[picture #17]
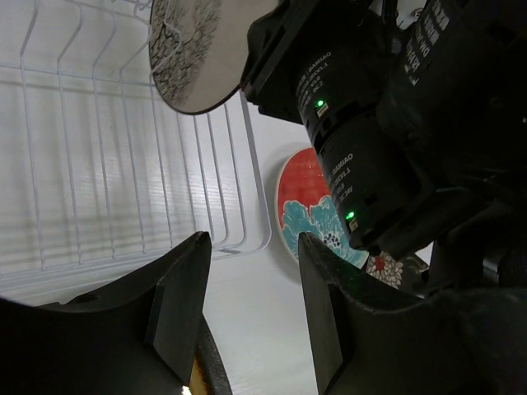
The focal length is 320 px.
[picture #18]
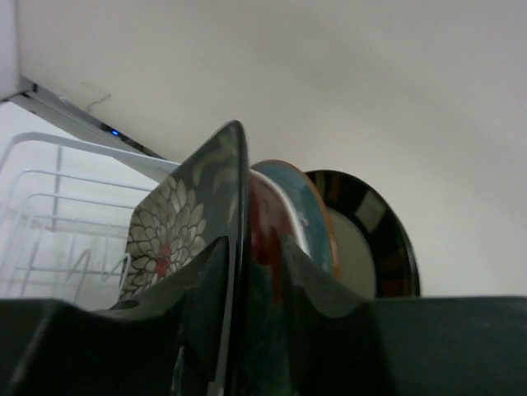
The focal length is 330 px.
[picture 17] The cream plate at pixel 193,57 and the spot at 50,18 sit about 189 mm from each other.
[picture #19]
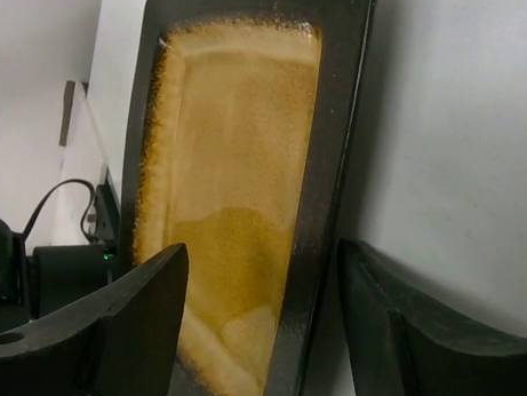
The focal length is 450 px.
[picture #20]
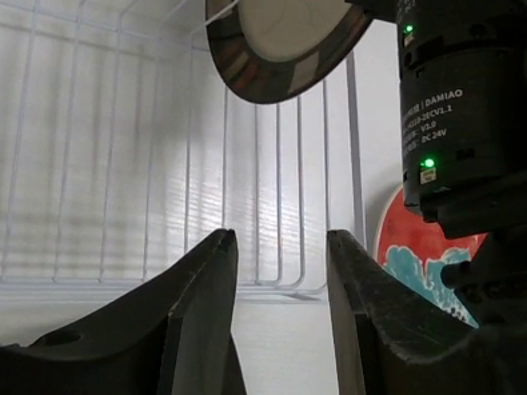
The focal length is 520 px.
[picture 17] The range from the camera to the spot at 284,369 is 425 mm.
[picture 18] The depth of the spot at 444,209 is 450 mm.
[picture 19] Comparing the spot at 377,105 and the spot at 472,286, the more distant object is the spot at 377,105.
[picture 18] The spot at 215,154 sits 188 mm from the camera.
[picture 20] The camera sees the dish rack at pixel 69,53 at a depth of 404 mm.
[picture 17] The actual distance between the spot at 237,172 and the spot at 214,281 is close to 149 mm.
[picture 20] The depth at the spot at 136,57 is 429 mm.
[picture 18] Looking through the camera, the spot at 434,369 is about 29 mm away.
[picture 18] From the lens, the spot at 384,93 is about 379 mm away.
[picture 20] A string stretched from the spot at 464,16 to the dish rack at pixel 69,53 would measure 320 mm.
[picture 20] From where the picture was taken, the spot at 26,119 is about 381 mm away.
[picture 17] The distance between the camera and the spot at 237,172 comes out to 445 mm.
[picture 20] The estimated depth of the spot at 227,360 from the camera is 396 mm.
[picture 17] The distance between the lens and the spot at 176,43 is 306 mm.
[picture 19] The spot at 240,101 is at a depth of 186 mm.
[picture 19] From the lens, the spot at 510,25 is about 101 mm away.
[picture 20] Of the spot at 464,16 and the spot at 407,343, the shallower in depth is the spot at 407,343.
